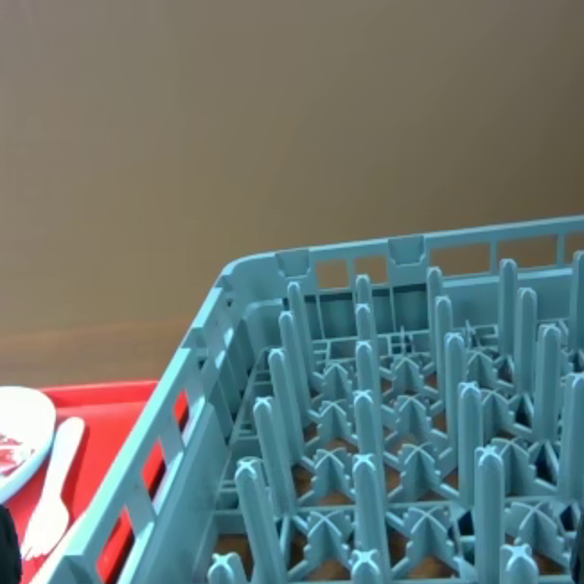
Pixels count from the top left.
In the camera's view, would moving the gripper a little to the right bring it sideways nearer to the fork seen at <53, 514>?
No
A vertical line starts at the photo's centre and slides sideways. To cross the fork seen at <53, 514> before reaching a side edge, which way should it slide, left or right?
Left
